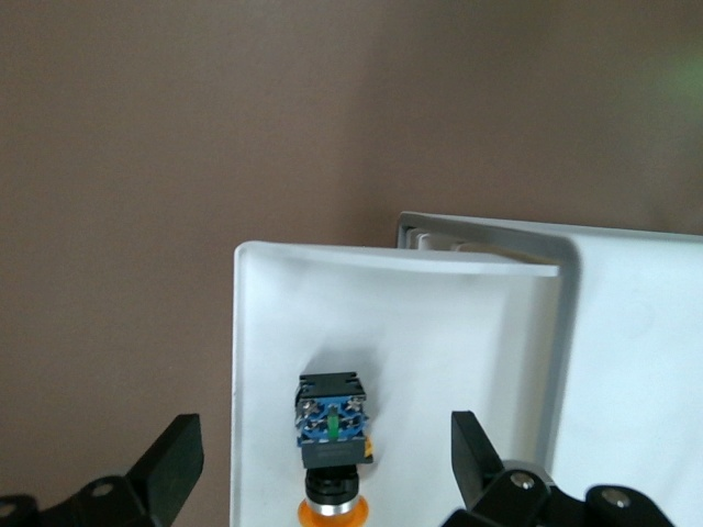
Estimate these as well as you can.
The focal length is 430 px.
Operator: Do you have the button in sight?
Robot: yes
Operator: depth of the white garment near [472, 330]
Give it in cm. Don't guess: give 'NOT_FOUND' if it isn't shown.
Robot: NOT_FOUND
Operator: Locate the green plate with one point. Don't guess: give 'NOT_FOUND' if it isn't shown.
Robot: NOT_FOUND
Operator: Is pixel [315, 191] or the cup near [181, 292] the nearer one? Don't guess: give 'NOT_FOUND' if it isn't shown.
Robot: NOT_FOUND
